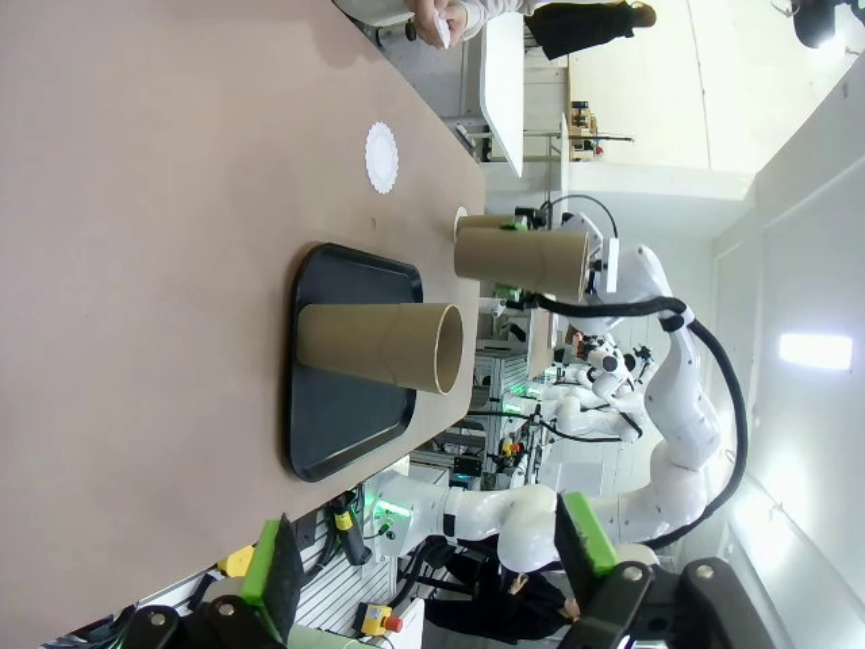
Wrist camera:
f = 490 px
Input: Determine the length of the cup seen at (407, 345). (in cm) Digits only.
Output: 16.7
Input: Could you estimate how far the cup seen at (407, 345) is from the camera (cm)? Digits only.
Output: 42.7
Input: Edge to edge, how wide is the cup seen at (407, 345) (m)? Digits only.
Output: 0.071
